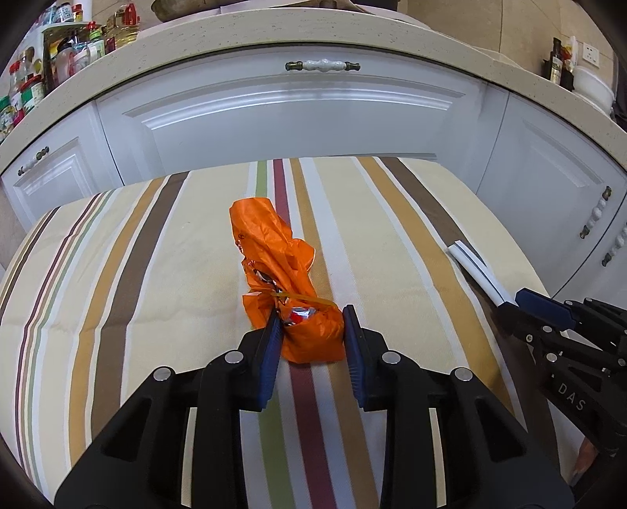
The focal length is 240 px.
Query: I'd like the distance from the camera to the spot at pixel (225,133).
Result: 347mm from the camera.
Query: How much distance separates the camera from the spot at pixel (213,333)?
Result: I'd say 135mm.
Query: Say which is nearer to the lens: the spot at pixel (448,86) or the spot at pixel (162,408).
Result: the spot at pixel (162,408)
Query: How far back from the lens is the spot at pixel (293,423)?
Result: 101mm.
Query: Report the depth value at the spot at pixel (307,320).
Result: Roughly 101mm from the viewpoint.
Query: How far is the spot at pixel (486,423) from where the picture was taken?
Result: I'd estimate 44mm.
